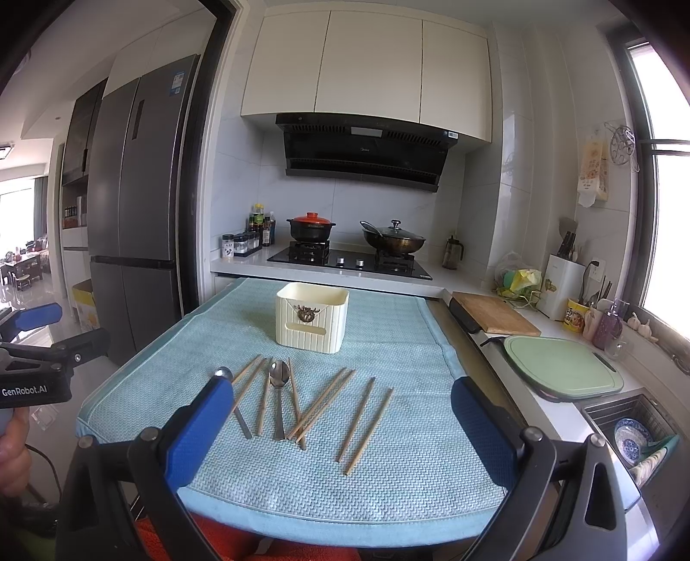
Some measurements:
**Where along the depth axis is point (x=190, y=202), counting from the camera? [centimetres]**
92.3 cm.

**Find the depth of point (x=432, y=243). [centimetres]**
153.6 cm.

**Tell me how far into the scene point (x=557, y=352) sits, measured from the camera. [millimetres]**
527 mm.

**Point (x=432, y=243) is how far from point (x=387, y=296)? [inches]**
28.6 in.

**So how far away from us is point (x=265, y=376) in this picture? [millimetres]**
504 mm.

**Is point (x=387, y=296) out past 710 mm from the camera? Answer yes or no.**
Yes.

